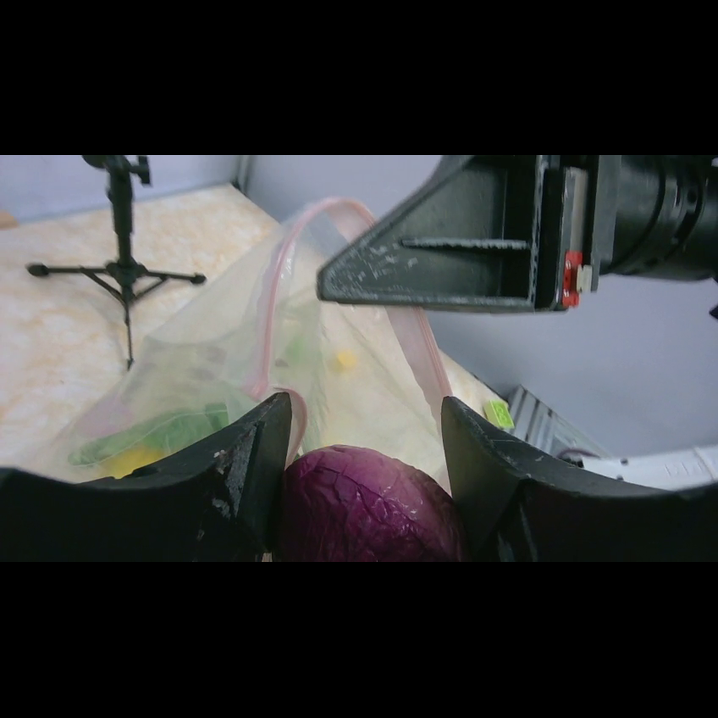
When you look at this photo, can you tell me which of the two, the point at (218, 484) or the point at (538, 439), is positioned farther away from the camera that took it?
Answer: the point at (538, 439)
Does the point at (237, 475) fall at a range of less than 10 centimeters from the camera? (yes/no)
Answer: yes
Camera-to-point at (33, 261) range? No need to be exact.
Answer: 46 centimeters
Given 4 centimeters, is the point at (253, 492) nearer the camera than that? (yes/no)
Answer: no
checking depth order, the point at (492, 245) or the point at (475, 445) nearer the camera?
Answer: the point at (475, 445)
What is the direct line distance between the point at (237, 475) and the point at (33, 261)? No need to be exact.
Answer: 56 centimeters
